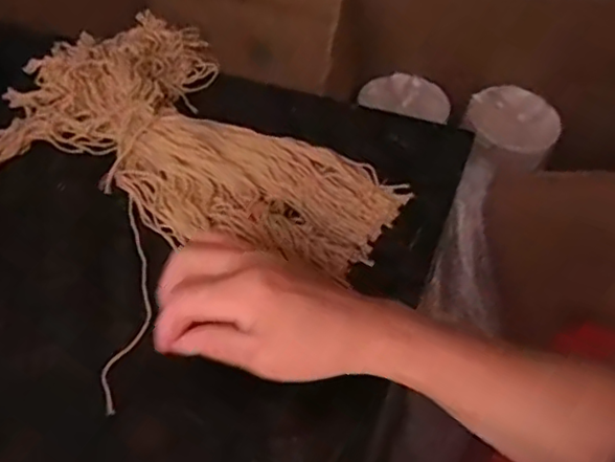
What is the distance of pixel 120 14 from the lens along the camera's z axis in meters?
1.564

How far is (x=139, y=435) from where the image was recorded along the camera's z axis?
15.73 inches

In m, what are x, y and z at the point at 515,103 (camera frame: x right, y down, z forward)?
(0.362, -0.221, 1.134)

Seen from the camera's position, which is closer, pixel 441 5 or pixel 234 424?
pixel 234 424

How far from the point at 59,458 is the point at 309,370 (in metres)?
0.168

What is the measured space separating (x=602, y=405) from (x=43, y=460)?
34.1 centimetres

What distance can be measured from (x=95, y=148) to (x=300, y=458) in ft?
1.063

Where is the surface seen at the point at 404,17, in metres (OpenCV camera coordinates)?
(0.171, -0.372, 1.161)

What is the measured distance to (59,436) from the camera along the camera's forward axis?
0.408m

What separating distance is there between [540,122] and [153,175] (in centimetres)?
82.8

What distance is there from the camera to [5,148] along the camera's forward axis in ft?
1.862

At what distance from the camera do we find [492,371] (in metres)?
0.371

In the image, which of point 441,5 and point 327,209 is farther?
point 441,5

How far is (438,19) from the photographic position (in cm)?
115.6

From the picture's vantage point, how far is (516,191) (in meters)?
0.758

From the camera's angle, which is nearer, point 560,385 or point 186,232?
point 560,385

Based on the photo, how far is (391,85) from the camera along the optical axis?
118.7cm

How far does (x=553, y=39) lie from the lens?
1.146 metres

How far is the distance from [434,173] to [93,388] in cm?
31.3

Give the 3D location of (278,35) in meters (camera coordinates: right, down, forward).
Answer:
(-0.063, -0.440, 1.514)

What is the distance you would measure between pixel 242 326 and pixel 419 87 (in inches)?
35.13

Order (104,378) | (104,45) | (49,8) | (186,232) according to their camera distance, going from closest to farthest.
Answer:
1. (104,378)
2. (186,232)
3. (104,45)
4. (49,8)

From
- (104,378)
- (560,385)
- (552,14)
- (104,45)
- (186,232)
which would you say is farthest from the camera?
(552,14)
